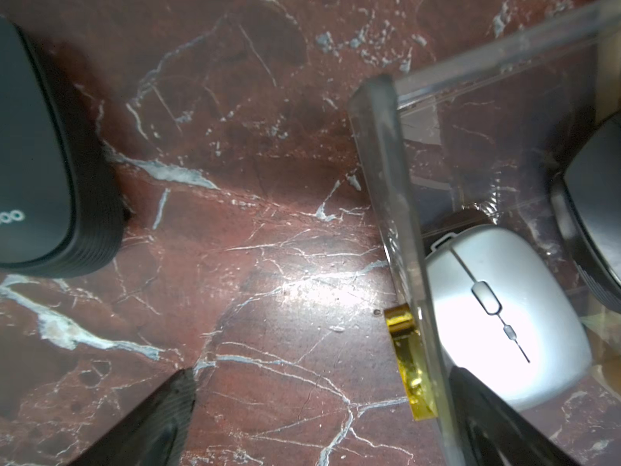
The gripper is over the black mouse at [34, 207] and must go to the silver mouse at [510, 327]. Which way across the image should it move, right or left?
Options: right | left
right
Which side edge of the image, left or right, would the black mouse at [34, 207] reach if pushed sideways along the longest route out?
Options: left | right
right
With pixel rows counted downward from the top edge, which has the smaller row number, the silver mouse at [510, 327] or the black mouse at [34, 207]?
Options: the silver mouse | the black mouse
the black mouse
